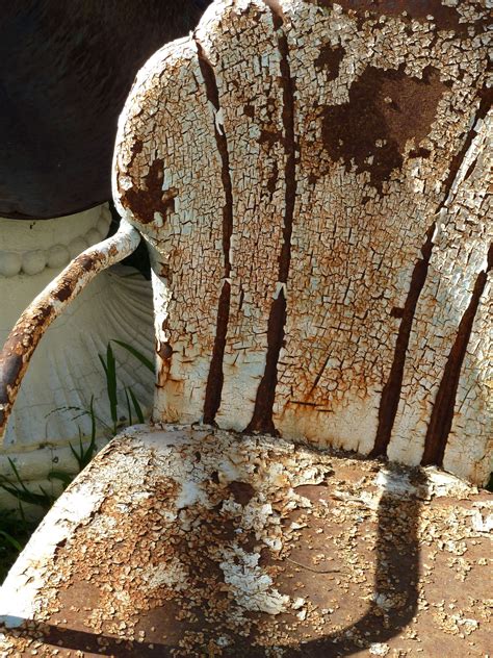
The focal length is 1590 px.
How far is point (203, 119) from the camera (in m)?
1.61
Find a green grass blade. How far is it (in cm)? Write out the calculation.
Position in the image: (111, 384)
Opposite edges: (108, 343), (114, 432)
Apparent size = sqrt((114 - 108)**2 + (432 - 343)**2) = 89 px
Physical size ~ 12.0 cm
Distance = focal length * physical size / apparent size = 1590 * 12.0 / 89 = 214.4 cm
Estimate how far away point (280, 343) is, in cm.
168.4
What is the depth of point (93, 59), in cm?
192.9
